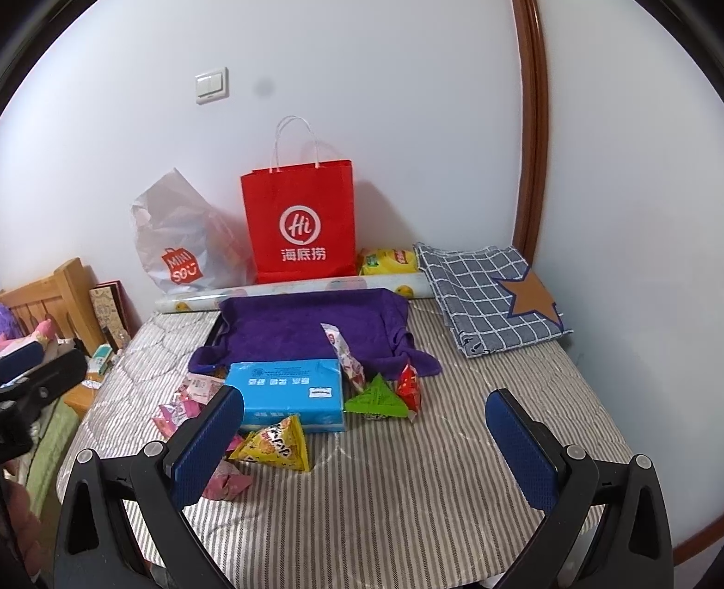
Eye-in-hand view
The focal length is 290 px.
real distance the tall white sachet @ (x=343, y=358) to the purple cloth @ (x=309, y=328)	0.178 m
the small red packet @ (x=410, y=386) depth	0.319 m
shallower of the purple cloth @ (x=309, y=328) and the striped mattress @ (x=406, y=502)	The striped mattress
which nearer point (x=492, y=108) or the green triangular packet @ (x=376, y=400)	The green triangular packet @ (x=376, y=400)
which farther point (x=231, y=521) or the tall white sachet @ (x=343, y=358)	The tall white sachet @ (x=343, y=358)
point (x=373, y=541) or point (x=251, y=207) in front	Point (x=373, y=541)
